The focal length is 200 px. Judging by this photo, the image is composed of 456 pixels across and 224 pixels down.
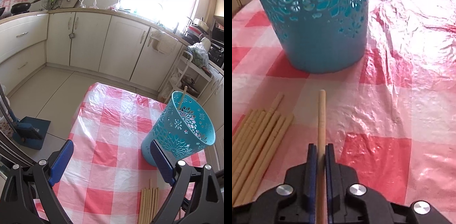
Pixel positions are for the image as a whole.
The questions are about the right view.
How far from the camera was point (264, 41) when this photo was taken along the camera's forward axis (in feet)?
0.89

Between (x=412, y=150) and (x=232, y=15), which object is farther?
(x=232, y=15)

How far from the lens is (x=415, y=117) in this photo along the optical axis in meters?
0.17

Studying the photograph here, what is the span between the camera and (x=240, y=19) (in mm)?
327

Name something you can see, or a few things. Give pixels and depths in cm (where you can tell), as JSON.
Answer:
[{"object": "pink-and-white checked plastic tablecloth", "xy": [437, 111], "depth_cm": 17.3}, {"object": "single pale wooden chopstick", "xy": [320, 117]}]

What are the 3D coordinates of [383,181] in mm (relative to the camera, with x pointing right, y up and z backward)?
(29, -51, -141)

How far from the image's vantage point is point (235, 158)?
161 millimetres

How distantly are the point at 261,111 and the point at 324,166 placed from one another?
10.6 cm

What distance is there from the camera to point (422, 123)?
167mm

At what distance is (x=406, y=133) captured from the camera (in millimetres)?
163

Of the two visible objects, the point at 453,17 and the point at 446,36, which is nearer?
the point at 446,36

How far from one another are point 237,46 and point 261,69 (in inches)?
3.46

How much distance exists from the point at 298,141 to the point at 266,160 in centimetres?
3.2

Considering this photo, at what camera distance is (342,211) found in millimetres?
73

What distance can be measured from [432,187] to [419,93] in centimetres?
9.1

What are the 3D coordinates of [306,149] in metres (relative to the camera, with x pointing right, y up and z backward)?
(-0.030, -0.031, -0.164)

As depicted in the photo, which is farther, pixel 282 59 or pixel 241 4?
pixel 241 4

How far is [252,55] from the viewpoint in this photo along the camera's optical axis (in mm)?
252
